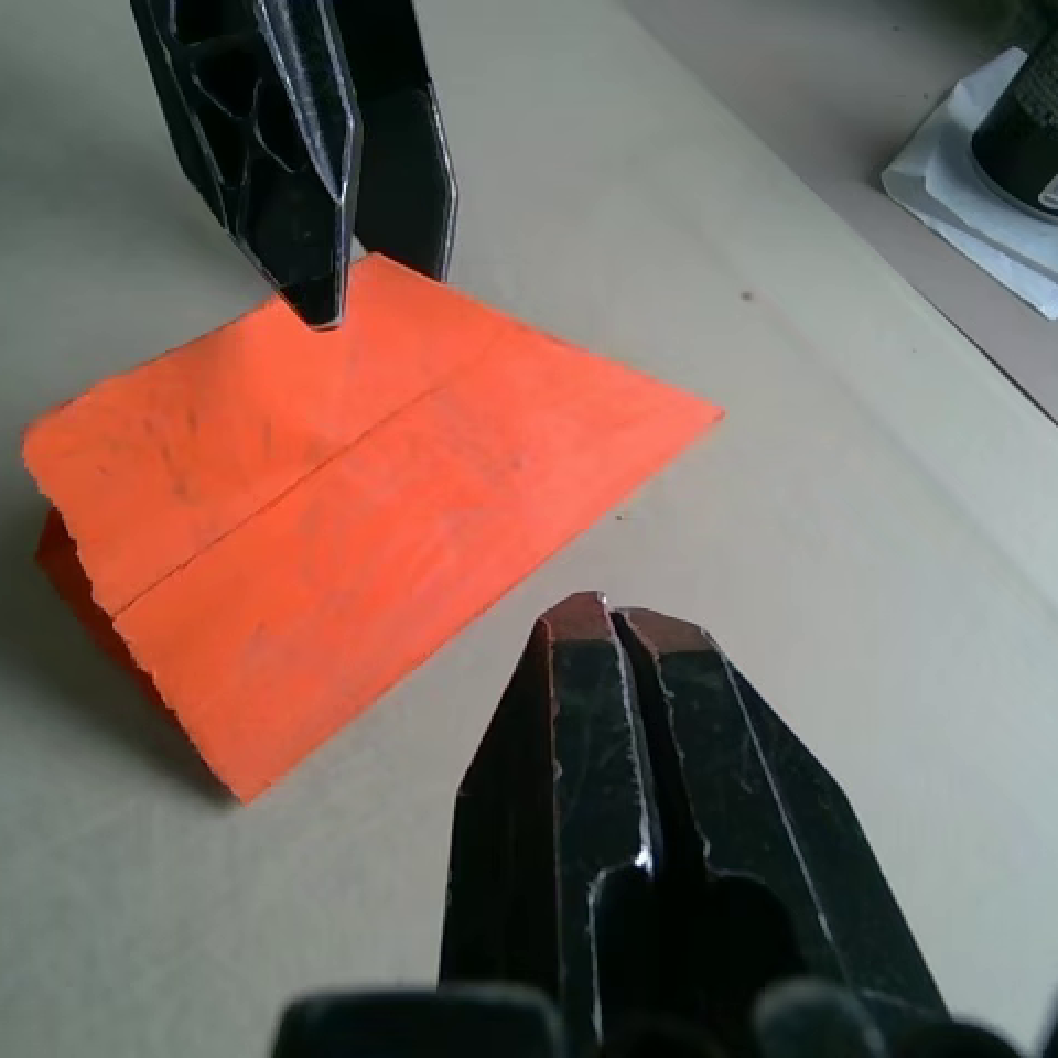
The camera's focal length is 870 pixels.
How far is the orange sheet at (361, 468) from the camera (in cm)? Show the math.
Actual size ≈ 7.1 cm
Endpoints: (240, 320), (479, 612)
Size in the image = √((479 − 240)² + (612 − 320)²) = 377 px
Depth = focal length × actual size ÷ size in the image = 870 × 7.1 ÷ 377 = 16.4 cm
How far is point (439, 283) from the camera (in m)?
0.184
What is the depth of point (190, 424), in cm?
14.9
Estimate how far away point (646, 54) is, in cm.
30.2
